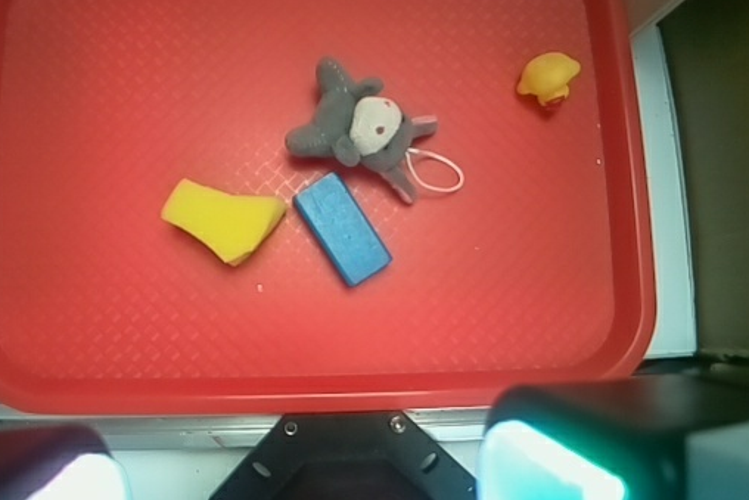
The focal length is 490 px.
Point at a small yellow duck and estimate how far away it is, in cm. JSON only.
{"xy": [547, 77], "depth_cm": 27.2}
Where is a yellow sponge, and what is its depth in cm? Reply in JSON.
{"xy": [224, 219], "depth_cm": 25.6}
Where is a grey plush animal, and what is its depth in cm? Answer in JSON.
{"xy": [356, 127], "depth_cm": 25.8}
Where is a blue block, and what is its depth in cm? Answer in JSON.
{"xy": [341, 229], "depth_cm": 27.1}
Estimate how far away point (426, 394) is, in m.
0.273
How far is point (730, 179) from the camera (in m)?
0.273
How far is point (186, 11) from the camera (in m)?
0.291
